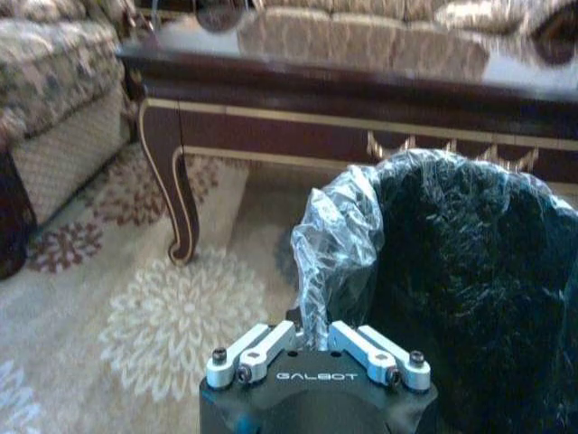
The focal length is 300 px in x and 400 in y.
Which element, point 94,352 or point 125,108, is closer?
point 94,352

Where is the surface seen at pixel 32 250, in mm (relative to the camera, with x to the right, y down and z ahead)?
(-880, 83, 986)

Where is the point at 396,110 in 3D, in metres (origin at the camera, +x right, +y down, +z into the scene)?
(0.266, -0.205, 0.748)

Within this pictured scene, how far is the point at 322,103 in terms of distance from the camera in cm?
74.9

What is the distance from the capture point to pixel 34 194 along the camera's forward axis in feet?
3.150

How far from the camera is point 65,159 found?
1076mm

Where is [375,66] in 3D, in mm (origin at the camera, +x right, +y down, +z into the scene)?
(202, -279, 719)

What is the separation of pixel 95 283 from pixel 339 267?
0.983m

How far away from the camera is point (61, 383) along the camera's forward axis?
0.696 meters

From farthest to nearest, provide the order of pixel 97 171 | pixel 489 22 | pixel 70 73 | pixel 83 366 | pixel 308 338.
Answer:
1. pixel 489 22
2. pixel 97 171
3. pixel 70 73
4. pixel 83 366
5. pixel 308 338

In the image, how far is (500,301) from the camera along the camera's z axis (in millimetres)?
236

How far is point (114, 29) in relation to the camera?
1221 millimetres

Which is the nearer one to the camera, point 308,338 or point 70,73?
point 308,338

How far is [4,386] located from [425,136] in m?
1.127

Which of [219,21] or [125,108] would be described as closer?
[219,21]

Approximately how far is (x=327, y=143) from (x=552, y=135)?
0.583 meters

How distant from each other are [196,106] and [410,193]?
0.667 meters

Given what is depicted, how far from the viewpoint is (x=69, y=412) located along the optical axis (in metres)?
0.654

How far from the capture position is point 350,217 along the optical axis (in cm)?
20.3

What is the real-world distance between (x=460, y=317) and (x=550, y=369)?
0.064 meters

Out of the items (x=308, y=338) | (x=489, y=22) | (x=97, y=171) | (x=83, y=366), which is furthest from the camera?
(x=489, y=22)

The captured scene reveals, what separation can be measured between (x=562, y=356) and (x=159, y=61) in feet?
2.589

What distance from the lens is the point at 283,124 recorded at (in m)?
0.781
